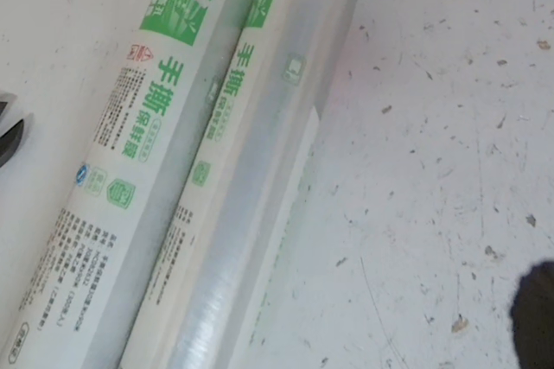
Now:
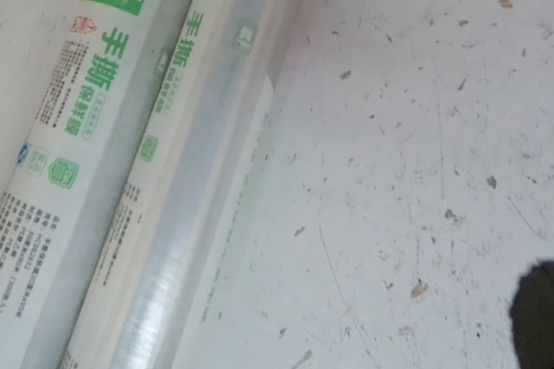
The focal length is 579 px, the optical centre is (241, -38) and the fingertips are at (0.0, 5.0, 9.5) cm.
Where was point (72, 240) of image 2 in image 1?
[126, 259]
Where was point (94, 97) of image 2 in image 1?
[151, 122]
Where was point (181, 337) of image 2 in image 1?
[230, 359]
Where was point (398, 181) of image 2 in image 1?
[439, 215]
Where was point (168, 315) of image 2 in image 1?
[218, 336]
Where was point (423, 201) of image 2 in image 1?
[464, 237]
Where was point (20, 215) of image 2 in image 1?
[79, 232]
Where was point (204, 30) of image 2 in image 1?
[254, 61]
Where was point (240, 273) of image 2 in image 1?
[283, 301]
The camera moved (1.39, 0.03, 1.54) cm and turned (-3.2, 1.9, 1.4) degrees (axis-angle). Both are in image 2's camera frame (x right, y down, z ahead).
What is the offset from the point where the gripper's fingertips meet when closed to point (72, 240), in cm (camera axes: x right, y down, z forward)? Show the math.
Match in image 1: (126, 259)
Lens distortion: small
With the camera's turn undone = (126, 259) rotated by (3.2, -1.9, -1.4) degrees = (116, 224)
Disparity in x = 116 - 72 = 44 px
Pixels from centre = 116 - 241 = -125 px
Depth = (focal length * move right - pixels from centre * move ahead) / disparity = (579 * 1.39 - (-125) * 1.54) / 44 = (804.81 - (-192.5)) / 44 = 997.31 / 44 = 22.7 cm
Right of the camera ≈ -6.7 cm
Down from the camera ≈ 10.2 cm
From the fingertips = (right, down, depth) - fingertips = (-6.7, 10.2, 22.7) - (0.0, 5.0, 9.5) = (-6.7, 5.2, 13.2) cm
Would the fingertips close on that exact spot? no
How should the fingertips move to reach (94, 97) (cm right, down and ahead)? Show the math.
Match in image 1: (151, 122)
Lens distortion: small
With the camera's turn undone = (151, 122) rotated by (3.2, -1.9, -1.4) degrees = (136, 91)
Disparity in x = 136 - 94 = 42 px
Pixels from centre = 136 - 241 = -105 px
Depth = (focal length * move right - pixels from centre * move ahead) / disparity = (579 * 1.39 - (-105) * 1.54) / 42 = (804.81 - (-161.7)) / 42 = 966.51 / 42 = 23.0 cm
Right of the camera ≈ -5.9 cm
Down from the camera ≈ 5.0 cm
From the fingertips = (right, down, depth) - fingertips = (-5.9, 5.0, 23.0) - (0.0, 5.0, 9.5) = (-5.9, 0.0, 13.5) cm
Would the fingertips close on that exact spot? no
